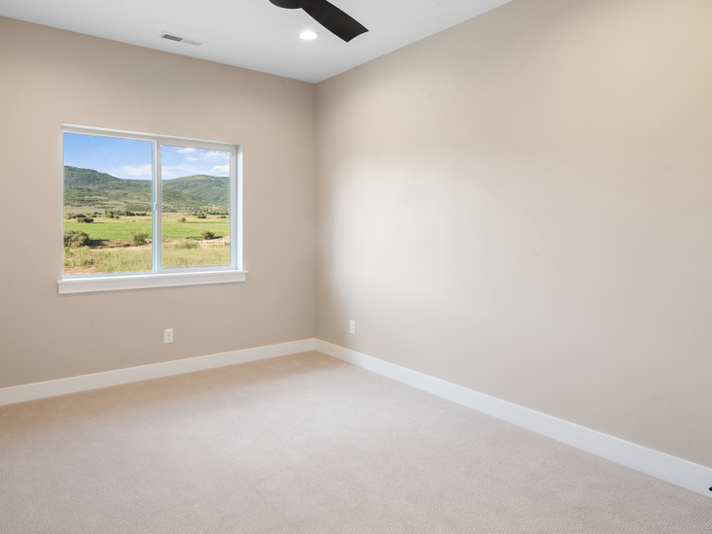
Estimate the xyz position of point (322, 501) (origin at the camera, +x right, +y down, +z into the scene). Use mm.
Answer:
(-160, 1053, 2232)

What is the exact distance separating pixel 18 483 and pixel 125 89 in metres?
2.74

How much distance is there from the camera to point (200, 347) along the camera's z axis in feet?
13.5

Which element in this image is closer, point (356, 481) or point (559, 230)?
point (356, 481)

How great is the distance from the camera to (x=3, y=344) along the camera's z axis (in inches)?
125

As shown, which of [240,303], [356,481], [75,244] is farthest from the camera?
[240,303]

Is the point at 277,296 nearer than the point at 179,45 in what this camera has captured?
No

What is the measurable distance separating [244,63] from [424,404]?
313 centimetres

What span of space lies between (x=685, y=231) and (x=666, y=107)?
0.62 m

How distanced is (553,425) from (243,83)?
11.7 ft

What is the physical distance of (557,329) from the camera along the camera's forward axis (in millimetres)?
2955

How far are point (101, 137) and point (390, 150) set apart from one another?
2296 millimetres

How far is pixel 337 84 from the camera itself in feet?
14.6

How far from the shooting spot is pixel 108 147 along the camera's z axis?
368 cm

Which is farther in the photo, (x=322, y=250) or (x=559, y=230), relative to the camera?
(x=322, y=250)

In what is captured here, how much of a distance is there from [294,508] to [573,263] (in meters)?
1.98

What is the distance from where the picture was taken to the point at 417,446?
283 cm

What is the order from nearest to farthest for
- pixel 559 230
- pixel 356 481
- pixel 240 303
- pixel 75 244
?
pixel 356 481, pixel 559 230, pixel 75 244, pixel 240 303

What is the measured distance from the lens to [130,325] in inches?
146

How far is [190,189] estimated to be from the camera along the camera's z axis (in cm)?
417

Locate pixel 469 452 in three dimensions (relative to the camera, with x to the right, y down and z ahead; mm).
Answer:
(614, 1017, 2770)

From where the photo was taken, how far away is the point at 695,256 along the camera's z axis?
242 centimetres

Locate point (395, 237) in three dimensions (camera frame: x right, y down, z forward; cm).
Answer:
(31, -25, 396)
